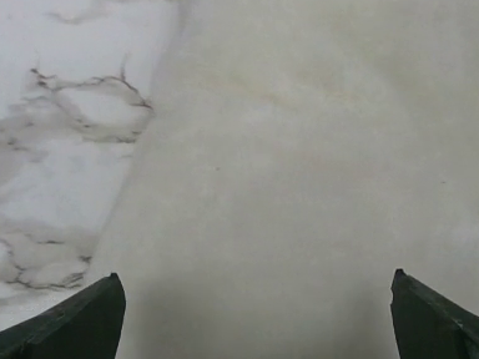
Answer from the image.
Please report the left/right offset of the white pillow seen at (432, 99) from the gripper. Report lengths in inches. Number only. Positive means right.
Answer:
+2.8
What forward distance along the approach axis separates the fingertips from the white pillow, in inches? Number only.
Answer:
3.6
